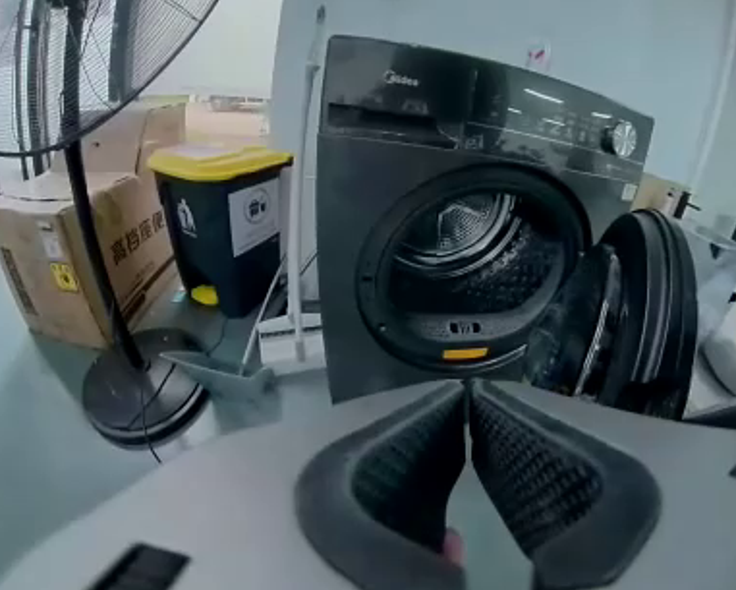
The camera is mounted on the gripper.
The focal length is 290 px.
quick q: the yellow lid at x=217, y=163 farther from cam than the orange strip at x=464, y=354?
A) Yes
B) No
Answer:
A
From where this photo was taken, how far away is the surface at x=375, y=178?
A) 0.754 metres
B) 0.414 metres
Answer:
B
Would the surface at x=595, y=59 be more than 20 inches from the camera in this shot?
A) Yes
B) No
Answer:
A
